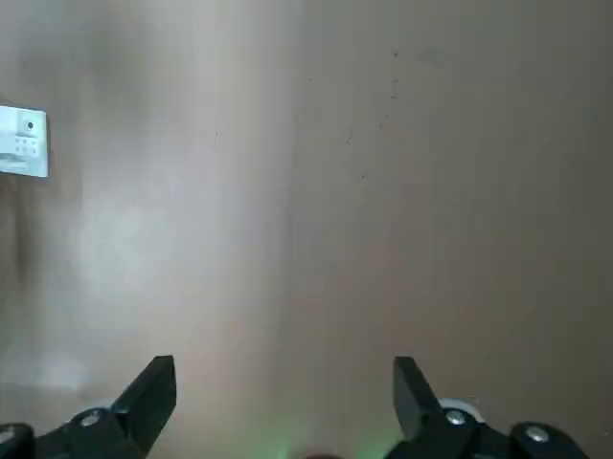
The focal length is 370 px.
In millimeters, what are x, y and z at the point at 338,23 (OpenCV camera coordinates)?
(42, -286, 506)

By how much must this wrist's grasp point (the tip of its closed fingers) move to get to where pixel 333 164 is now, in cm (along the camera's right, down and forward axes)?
(4.7, -15.2, 39.1)

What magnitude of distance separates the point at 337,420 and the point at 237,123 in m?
0.519

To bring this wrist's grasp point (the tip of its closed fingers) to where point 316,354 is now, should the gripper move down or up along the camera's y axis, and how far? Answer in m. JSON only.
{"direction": "down", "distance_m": 0.150}

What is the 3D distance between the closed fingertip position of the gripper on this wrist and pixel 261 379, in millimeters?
519

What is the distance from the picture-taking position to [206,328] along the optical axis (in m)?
0.616

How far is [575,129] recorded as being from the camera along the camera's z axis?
1.695 feet

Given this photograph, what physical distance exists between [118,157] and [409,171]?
439 millimetres

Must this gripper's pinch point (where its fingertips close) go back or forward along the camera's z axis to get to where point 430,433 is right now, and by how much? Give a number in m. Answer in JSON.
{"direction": "back", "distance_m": 0.064}

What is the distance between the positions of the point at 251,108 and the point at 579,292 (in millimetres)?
570

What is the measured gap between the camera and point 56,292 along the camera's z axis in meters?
0.615

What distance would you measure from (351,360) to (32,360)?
0.558m

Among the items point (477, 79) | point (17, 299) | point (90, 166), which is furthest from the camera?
point (17, 299)

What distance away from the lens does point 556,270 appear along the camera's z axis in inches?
22.06

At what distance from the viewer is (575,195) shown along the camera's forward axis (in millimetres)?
536

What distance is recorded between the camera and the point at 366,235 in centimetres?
56.7

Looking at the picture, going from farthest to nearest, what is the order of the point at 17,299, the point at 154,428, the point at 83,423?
the point at 17,299 > the point at 154,428 > the point at 83,423

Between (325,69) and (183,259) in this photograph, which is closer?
(325,69)

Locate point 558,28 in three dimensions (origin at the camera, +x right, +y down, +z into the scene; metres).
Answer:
(0.335, -0.271, 0.491)

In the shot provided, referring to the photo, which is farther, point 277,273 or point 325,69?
point 277,273

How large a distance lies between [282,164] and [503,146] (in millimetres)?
320

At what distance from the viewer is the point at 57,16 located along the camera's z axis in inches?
20.68

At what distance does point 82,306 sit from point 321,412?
44.3cm

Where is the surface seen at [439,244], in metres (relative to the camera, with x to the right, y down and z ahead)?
(0.199, 0.020, 0.562)

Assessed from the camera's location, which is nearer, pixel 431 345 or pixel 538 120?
pixel 538 120

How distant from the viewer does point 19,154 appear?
1.745 ft

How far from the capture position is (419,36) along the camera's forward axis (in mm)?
503
